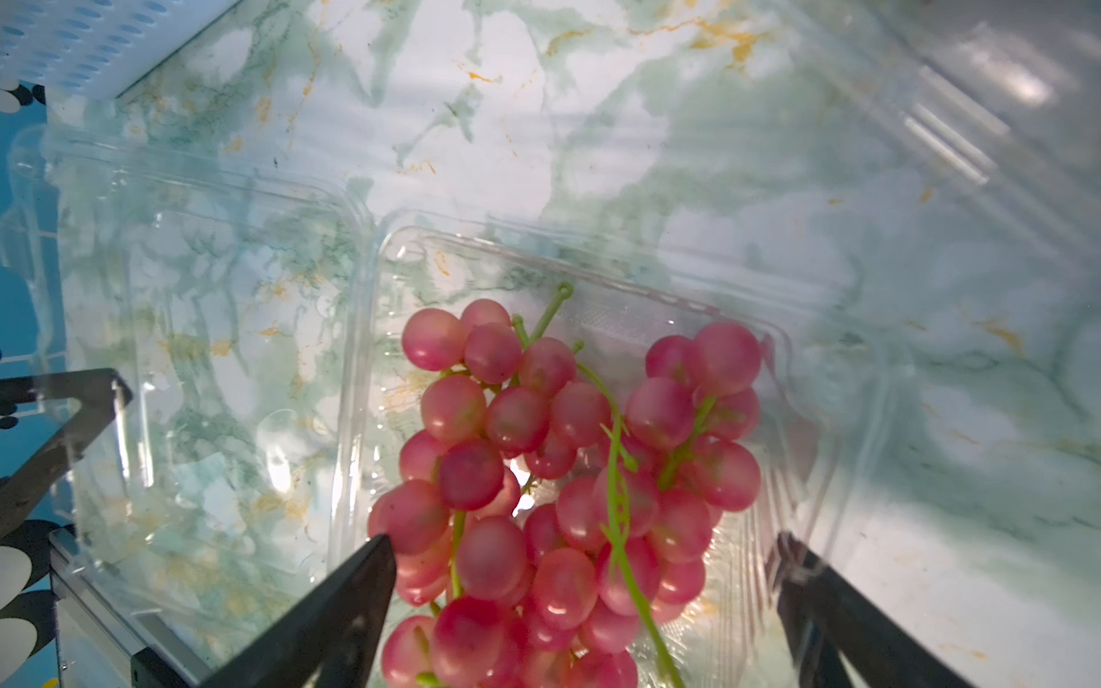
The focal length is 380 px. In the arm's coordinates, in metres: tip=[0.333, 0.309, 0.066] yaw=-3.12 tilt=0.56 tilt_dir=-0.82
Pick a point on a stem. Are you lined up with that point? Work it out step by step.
Stem: at (551, 313)
Spot straight below the gripper: (628, 473)
Offset right in the picture ≈ -0.032 m
Offset up in the picture ≈ 0.057 m
Picture right, in the arm's axes = (cos(yaw), sin(yaw)) = (cos(-3.12), sin(-3.12)) = (-1.000, -0.022)
Picture up, in the arm's axes = (-sin(yaw), cos(yaw)) = (0.022, -1.000)
Move = offset right × picture right + offset up × picture up = -0.032 × (-1.000, -0.022) + 0.057 × (0.022, -1.000) = (0.033, -0.056) m
Target = tip + move = (0.333, 0.309) + (0.033, -0.056) = (0.366, 0.253) m
Distance to move = √(0.033² + (-0.056)²) = 0.065 m
Lined up (within 0.02 m)? 0.065 ≥ 0.02, so no
